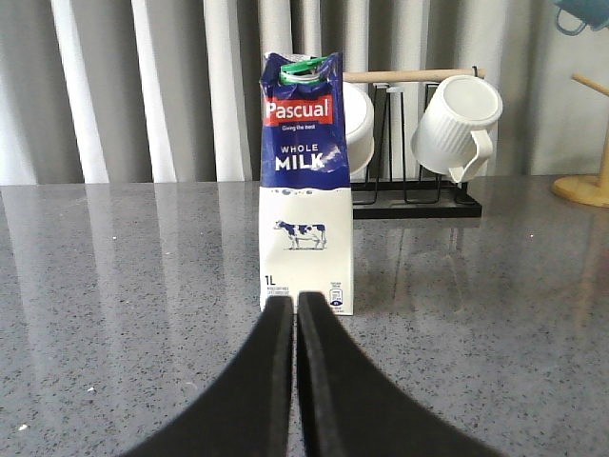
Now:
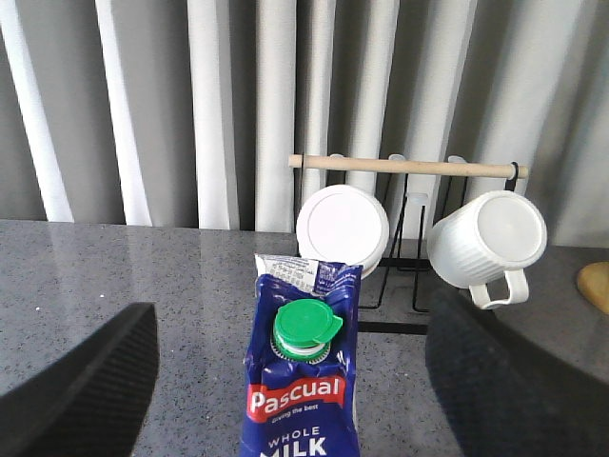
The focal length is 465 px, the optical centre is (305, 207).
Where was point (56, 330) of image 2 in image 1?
[101, 229]
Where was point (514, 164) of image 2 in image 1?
[474, 68]
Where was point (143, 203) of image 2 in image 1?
[168, 160]
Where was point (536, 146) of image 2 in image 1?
[499, 79]
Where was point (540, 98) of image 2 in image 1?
[495, 36]
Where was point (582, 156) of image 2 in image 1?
[542, 89]
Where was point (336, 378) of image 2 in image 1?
[326, 98]
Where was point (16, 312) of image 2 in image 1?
[66, 223]
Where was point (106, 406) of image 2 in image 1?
on the gripper
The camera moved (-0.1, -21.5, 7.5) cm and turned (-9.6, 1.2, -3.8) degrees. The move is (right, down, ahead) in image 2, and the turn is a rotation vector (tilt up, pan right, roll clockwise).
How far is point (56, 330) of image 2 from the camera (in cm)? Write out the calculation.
In image 1: (101, 229)
Lens distortion: small
Without the rotation = (101, 229) rotated by (9.6, -1.2, 3.8) degrees = (89, 136)
Disparity in y = 136 − 330 = -194 px
Pixels from centre = 136 − 207 = -71 px
Depth = (focal length × move down − pixels from centre × move ahead) / disparity = (465 × (-21.5) − (-71) × 7.5) / (-194) = (-9997.5 − (-532.5)) / (-194) = -9465 / (-194) = 48.8 cm
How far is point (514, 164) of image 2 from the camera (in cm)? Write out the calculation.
In image 1: (474, 68)
Lens distortion: small
Without the rotation = (474, 68) rotated by (9.6, -1.2, 3.8) degrees = (486, -8)
Disparity in y = -8 − 164 = -172 px
Pixels from centre = -8 − 207 = -215 px
Depth = (focal length × move down − pixels from centre × move ahead) / disparity = (465 × (-21.5) − (-215) × 7.5) / (-172) = (-9997.5 − (-1612.5)) / (-172) = -8385 / (-172) = 48.8 cm
